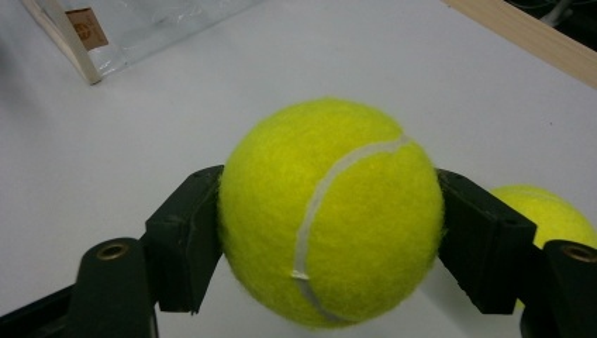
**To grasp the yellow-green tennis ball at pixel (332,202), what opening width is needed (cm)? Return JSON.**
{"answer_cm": 5.8}

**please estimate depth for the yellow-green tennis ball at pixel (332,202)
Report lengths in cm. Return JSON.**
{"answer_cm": 6.9}

